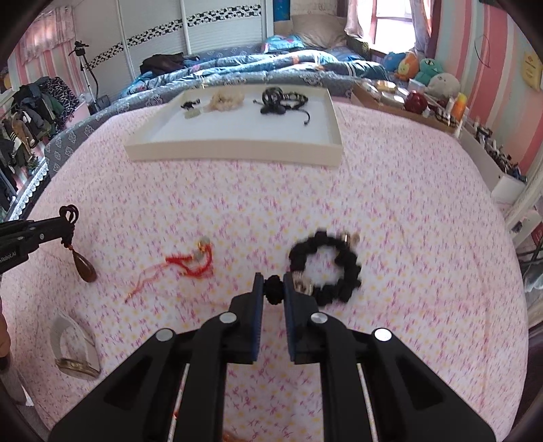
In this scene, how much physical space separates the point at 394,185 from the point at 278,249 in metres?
0.179

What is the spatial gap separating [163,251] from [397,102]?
63.5 centimetres

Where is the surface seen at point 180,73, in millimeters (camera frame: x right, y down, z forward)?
(-711, -1164, 1208)

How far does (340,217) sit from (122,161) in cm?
36.2

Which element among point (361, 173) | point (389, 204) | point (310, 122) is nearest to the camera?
point (389, 204)

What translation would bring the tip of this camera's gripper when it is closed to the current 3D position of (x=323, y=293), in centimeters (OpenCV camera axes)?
(3.9, 1.7, 2.2)

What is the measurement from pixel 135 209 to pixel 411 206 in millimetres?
344

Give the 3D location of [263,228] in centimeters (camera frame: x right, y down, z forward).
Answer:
(-0.9, 0.5, 20.3)

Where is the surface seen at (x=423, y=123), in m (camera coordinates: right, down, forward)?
(0.437, -0.287, 0.433)

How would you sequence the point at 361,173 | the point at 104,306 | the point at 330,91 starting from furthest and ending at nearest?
the point at 330,91
the point at 361,173
the point at 104,306

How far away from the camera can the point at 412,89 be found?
0.491 m

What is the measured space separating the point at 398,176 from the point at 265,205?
0.624 ft

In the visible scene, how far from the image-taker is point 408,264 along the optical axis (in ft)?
0.574

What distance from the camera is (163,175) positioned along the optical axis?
10.16 inches

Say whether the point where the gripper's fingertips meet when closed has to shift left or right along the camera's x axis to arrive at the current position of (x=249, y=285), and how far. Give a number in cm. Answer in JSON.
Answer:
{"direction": "left", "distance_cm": 2.0}

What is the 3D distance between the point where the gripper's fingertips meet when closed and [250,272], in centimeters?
5.2

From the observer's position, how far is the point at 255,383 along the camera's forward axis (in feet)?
0.401

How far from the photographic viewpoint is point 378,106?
435mm

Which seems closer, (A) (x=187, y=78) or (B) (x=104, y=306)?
(B) (x=104, y=306)

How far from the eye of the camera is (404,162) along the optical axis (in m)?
0.269

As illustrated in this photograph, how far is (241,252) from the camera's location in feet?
0.617

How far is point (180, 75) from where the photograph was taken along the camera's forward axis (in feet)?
3.945

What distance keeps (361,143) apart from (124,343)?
396 mm

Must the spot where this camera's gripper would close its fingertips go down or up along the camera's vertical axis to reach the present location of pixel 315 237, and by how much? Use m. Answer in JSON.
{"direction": "up", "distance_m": 0.024}

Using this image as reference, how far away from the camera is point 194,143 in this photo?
0.816 feet

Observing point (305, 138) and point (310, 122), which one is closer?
point (305, 138)

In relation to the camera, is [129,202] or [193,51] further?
[193,51]
